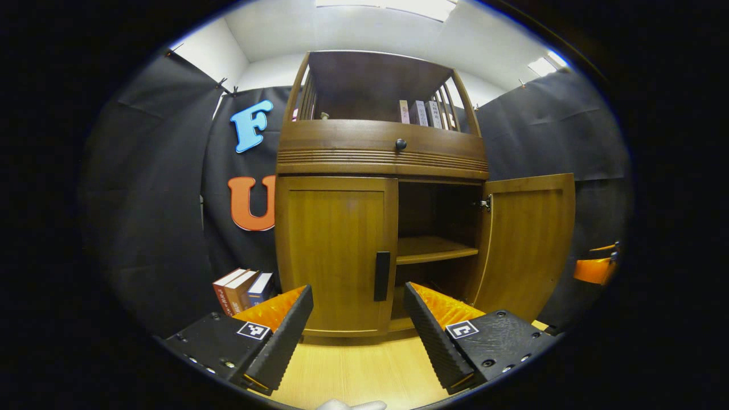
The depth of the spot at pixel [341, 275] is 0.40 m.
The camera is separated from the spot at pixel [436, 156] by 0.41 m.
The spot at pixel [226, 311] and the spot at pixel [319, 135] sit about 0.63 m from each other.
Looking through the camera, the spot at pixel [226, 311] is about 0.34 m away.
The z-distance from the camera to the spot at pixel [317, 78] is 0.57 m.
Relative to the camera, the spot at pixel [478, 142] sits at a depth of 0.43 m.
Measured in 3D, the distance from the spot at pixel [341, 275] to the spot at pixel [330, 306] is 0.11 m.
